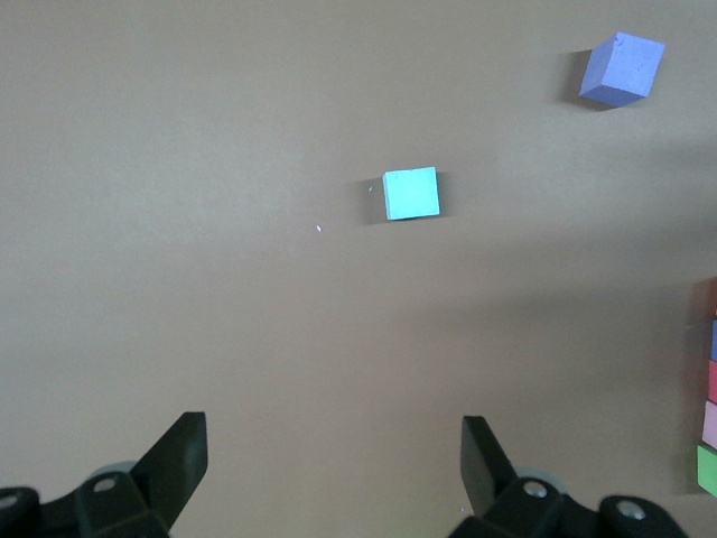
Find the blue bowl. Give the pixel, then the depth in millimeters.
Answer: The camera can't see the blue bowl from here.
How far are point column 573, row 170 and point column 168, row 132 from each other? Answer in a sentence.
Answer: As the crow flies, point column 573, row 170 to point column 168, row 132 is 552 millimeters.
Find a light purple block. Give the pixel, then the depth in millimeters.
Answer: column 622, row 70, 505 millimeters
